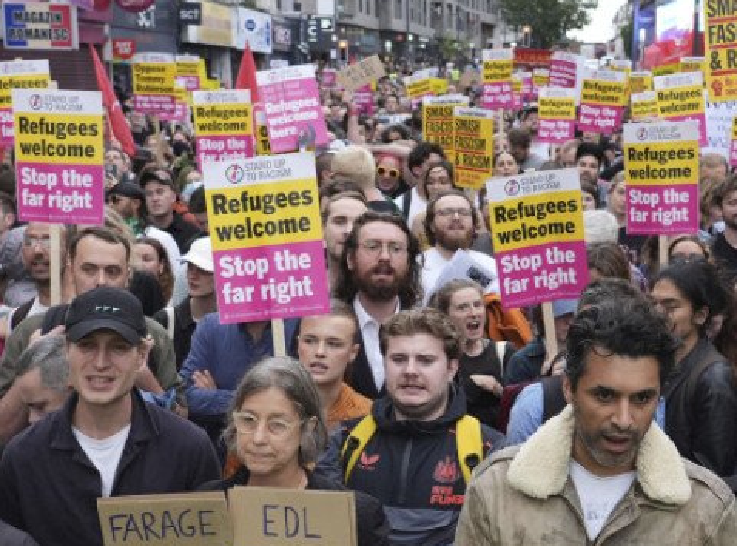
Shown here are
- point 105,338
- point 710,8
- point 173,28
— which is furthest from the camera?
point 173,28

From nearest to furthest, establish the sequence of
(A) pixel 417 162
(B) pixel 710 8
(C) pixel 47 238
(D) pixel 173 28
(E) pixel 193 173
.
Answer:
(C) pixel 47 238, (B) pixel 710 8, (A) pixel 417 162, (E) pixel 193 173, (D) pixel 173 28

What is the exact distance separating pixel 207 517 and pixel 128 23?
108ft

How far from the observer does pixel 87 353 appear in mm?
3581

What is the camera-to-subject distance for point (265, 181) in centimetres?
518

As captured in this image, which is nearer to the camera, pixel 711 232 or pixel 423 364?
pixel 423 364

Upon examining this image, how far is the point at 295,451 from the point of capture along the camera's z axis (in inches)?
130

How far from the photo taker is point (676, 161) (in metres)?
6.89

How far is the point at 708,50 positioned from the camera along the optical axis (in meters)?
8.37

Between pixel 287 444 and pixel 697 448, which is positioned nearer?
pixel 287 444

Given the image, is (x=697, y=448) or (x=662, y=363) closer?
(x=662, y=363)

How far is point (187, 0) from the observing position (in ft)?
127

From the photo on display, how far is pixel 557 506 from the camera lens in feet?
9.23

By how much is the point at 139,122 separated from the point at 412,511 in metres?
18.7

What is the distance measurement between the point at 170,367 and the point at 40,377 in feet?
2.92

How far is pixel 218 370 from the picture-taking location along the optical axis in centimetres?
550

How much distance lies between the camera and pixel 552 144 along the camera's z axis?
46.4 feet

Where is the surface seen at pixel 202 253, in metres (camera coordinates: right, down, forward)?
(-0.88, -0.10, 6.22)

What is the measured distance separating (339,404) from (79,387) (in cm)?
133

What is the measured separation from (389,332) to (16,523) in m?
1.35

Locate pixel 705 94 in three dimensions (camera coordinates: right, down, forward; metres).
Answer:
(3.86, -2.03, 13.30)

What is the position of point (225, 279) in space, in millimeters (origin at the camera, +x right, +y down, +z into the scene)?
(-618, 35, 5069)

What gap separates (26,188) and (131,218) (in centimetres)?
261
